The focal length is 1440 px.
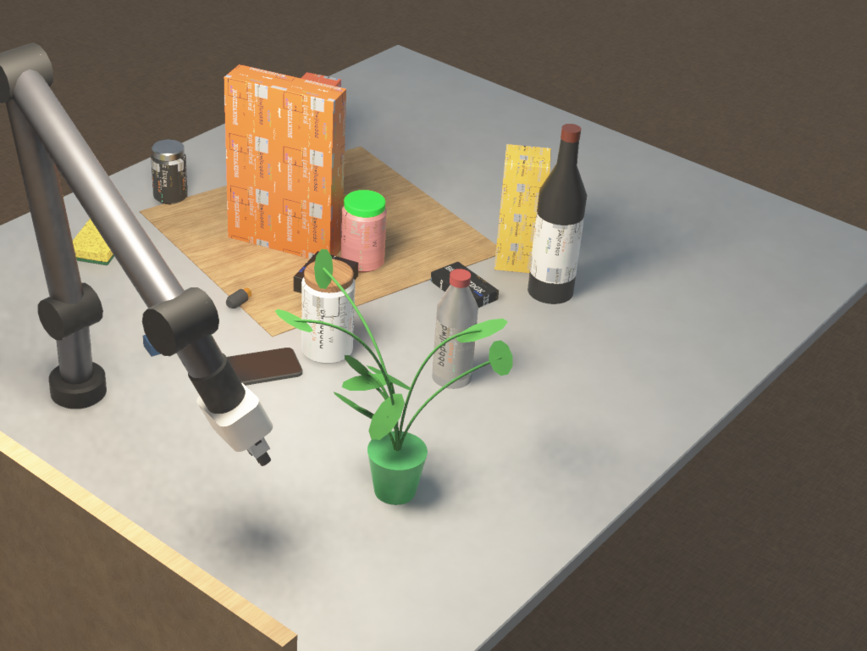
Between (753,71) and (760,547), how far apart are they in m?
2.27

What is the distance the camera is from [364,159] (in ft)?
8.88

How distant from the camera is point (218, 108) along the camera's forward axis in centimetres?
425.7

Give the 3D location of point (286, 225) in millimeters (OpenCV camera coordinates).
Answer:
(-244, -167, 2393)

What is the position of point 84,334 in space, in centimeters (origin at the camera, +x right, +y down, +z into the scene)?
(-48.7, 1.2, 201.2)

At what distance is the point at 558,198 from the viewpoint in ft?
7.36

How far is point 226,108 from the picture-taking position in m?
2.31

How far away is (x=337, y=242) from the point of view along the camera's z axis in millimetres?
2415

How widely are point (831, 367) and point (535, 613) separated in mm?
1107

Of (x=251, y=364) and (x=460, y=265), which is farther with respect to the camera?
(x=460, y=265)

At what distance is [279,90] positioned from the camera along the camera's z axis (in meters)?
2.26

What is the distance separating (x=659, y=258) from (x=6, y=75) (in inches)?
45.98

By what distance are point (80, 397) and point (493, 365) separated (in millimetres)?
594

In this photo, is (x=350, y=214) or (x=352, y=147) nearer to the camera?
(x=350, y=214)

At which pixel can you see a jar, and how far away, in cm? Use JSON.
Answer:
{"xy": [168, 171], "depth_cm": 248.6}

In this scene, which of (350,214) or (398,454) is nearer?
(398,454)

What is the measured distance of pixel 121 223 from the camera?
1.72m

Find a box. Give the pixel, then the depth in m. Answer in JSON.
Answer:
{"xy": [520, 205], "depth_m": 2.346}

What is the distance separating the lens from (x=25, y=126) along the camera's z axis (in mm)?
1853
